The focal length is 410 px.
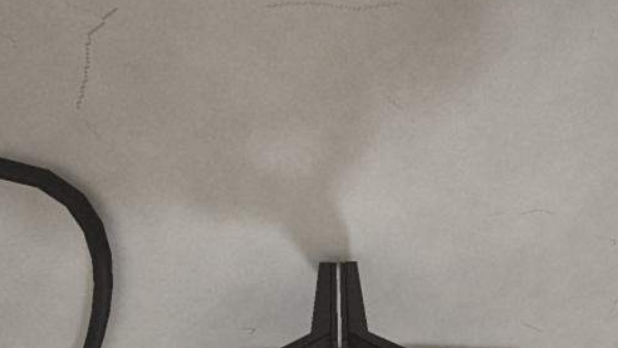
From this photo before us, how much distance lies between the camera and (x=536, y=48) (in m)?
0.12

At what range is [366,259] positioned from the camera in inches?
5.87

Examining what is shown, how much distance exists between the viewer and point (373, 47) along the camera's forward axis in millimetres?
109

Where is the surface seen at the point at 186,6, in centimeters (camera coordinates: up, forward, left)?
(3.8, 9.7, 2.8)

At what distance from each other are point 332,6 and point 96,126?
6.6 centimetres

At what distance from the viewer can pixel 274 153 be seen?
12.1cm

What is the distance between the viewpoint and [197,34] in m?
0.10

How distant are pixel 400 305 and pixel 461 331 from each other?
4.0cm

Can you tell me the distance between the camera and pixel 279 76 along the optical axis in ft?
0.36

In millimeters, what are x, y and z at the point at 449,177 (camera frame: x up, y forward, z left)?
(-1, 136, -47)

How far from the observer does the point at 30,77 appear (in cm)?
10.0

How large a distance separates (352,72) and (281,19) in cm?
2.3

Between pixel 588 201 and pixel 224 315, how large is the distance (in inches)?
5.69

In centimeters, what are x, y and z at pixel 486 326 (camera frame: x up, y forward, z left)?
(-6.9, 18.5, -8.1)

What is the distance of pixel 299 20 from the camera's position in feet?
0.34

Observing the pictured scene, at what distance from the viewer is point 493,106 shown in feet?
0.41
